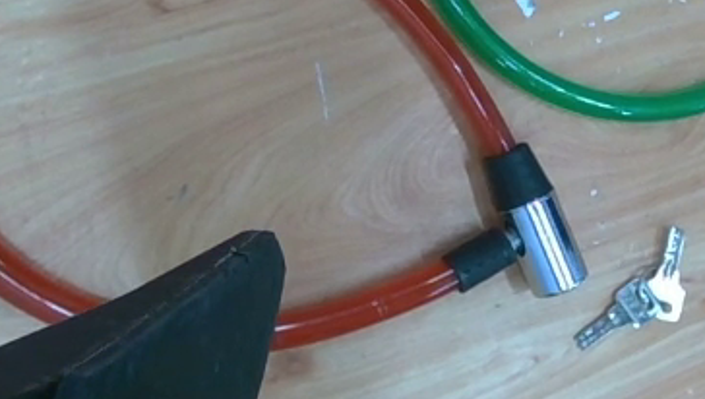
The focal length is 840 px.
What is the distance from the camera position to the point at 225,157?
0.323 metres

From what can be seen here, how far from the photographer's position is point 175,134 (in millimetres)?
319

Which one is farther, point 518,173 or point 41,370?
point 518,173

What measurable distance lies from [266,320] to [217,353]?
0.022 metres

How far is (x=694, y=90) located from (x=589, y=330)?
11.6 cm

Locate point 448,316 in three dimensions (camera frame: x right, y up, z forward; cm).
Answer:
(3.9, -4.7, 34.0)

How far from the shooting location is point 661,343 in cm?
35.8

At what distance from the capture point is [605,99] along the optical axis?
34.1cm

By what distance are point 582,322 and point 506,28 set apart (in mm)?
129

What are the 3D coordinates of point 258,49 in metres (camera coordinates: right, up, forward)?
(-0.034, 0.057, 0.324)

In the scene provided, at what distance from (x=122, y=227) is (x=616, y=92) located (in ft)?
0.675

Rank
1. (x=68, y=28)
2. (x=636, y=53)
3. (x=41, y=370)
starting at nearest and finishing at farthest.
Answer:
(x=41, y=370)
(x=68, y=28)
(x=636, y=53)

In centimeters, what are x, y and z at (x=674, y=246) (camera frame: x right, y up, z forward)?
(14.3, -2.2, 35.5)

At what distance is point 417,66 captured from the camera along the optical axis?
336 mm

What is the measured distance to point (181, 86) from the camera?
0.319 metres

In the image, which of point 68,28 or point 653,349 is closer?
point 68,28

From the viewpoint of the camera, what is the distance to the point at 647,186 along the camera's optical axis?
0.356 meters

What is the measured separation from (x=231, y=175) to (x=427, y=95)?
0.267 ft

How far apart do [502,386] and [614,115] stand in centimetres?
12.3

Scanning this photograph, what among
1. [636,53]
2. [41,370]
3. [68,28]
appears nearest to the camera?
[41,370]

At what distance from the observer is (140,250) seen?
318mm

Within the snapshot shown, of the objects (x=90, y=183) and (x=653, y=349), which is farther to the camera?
(x=653, y=349)

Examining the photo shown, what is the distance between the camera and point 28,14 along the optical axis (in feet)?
1.016
